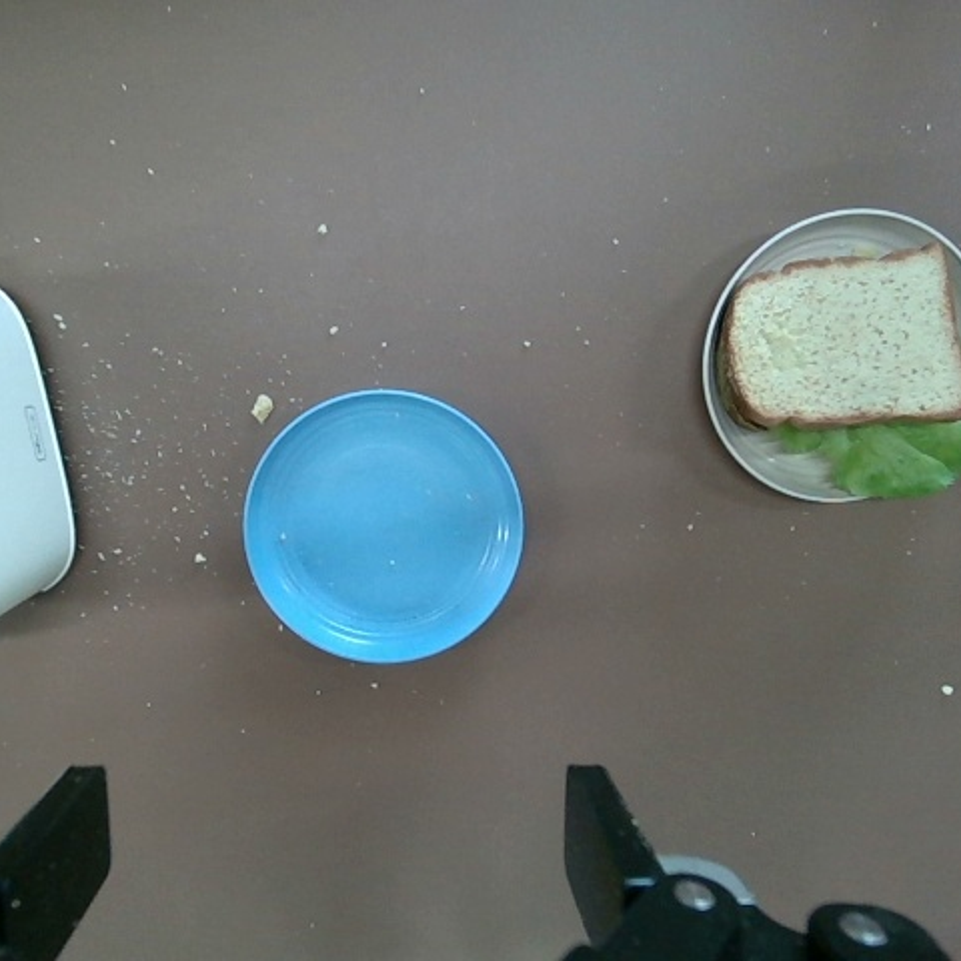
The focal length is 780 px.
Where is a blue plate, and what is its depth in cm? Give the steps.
Position in the image: (385, 515)
Edge pixels: (245, 526), (521, 526)
Span in pixels = 521 - 245 = 276 px
True span ~ 19.6 cm
Distance from the camera = focal length * true span / span in pixels = 780 * 19.6 / 276 = 55.4 cm
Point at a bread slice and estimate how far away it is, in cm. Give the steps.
Position in the image: (837, 341)
Edge pixels: (721, 360), (956, 330)
Span in pixels = sqrt((956 - 721)**2 + (360 - 330)**2) = 237 px
True span ~ 14.3 cm
Distance from the camera = focal length * true span / span in pixels = 780 * 14.3 / 237 = 47.1 cm
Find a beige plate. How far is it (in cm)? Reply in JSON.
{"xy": [843, 231], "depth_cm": 52.8}
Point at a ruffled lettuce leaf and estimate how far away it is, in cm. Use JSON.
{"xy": [877, 459], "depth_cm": 52.1}
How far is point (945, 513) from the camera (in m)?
0.569
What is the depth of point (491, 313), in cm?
54.6
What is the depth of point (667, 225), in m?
0.536
